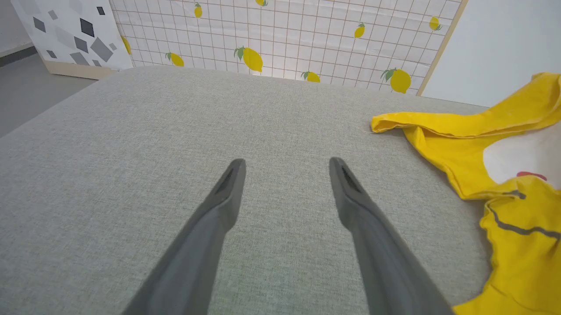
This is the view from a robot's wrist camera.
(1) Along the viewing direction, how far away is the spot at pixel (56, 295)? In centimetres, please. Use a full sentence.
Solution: The range from the camera to the spot at pixel (56, 295) is 12.3 centimetres.
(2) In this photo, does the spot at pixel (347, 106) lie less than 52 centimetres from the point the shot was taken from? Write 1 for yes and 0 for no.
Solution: 1
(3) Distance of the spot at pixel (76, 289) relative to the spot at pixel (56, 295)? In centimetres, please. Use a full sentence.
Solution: The estimated distance from the spot at pixel (76, 289) to the spot at pixel (56, 295) is 1.2 centimetres.
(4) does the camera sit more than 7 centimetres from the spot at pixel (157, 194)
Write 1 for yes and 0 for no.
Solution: 1
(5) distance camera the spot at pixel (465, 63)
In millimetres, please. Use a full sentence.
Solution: Measured from the camera, the spot at pixel (465, 63) is 888 millimetres away.
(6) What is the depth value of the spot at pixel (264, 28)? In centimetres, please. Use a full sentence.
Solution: The range from the camera to the spot at pixel (264, 28) is 77.5 centimetres.
